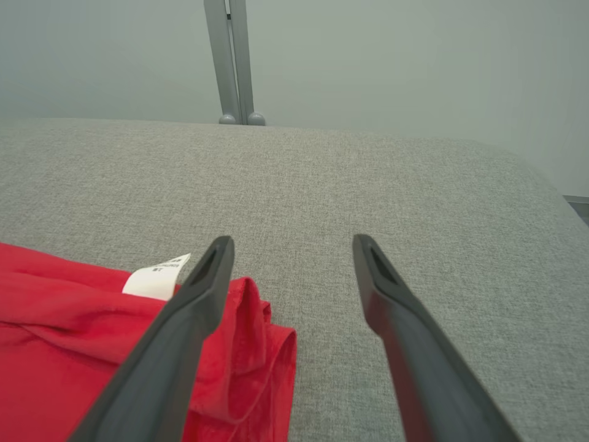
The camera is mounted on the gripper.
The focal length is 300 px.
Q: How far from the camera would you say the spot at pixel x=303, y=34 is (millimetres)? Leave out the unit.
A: 534
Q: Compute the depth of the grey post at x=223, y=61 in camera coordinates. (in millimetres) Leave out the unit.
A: 574
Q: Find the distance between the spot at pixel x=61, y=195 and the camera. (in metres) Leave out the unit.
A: 0.256
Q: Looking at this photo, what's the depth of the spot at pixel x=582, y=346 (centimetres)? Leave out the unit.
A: 18.9
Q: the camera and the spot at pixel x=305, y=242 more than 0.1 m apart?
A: Yes.
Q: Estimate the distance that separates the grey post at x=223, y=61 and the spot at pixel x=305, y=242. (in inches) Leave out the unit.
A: 19.5
